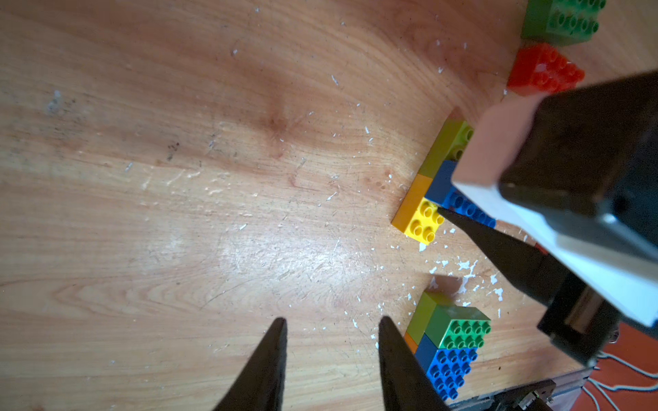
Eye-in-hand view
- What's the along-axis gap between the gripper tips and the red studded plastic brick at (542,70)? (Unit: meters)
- roughly 0.154 meters
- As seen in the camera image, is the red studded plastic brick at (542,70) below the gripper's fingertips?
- no
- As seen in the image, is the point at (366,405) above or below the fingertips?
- below
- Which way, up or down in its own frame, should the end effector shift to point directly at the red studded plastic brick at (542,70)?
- up
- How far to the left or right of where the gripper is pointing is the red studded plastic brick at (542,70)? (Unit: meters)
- 0.176 meters right
